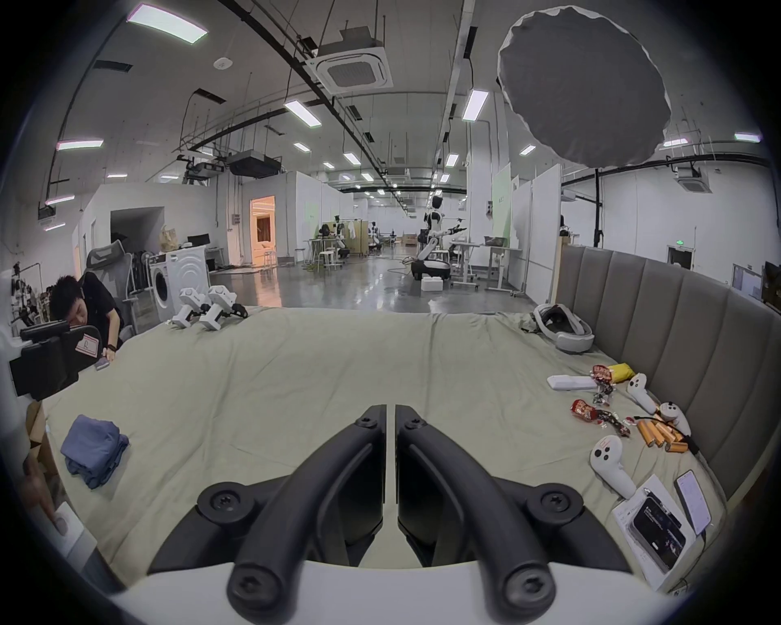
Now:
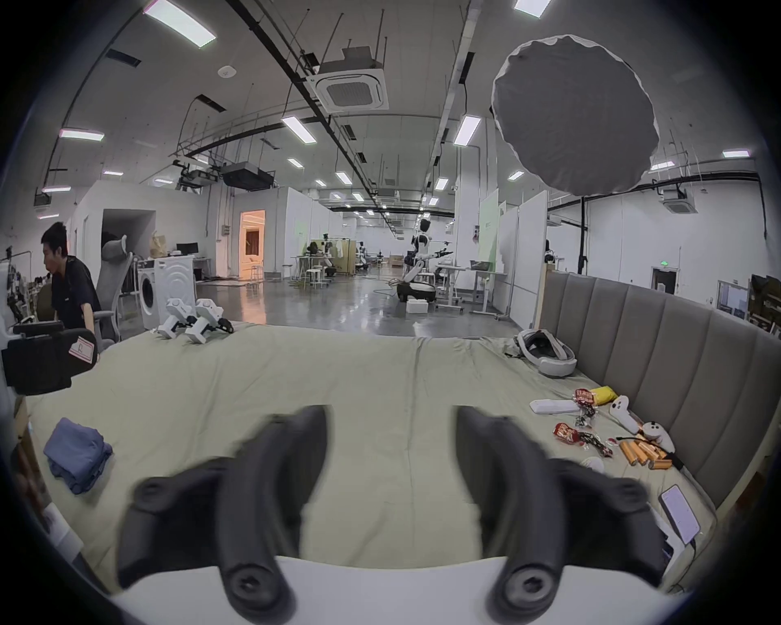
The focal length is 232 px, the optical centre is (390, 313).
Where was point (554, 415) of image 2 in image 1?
[572, 391]
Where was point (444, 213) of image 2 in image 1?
[456, 190]
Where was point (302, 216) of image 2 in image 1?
[312, 199]
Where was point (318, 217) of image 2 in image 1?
[329, 199]
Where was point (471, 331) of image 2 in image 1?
[486, 307]
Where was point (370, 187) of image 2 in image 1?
[380, 166]
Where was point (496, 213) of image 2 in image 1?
[509, 187]
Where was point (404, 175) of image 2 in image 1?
[413, 152]
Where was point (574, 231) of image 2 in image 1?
[589, 207]
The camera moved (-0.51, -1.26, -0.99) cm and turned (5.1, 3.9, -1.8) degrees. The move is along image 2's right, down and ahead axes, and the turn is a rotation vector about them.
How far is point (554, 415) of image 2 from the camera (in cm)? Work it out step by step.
Same point in image 1: (572, 391)
Lens distortion: too large to triangulate
Estimated depth ≈ 45.9 cm
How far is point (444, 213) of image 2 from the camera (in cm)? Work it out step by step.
Same point in image 1: (456, 190)
Lens distortion: too large to triangulate
Estimated depth ≈ 682.7 cm
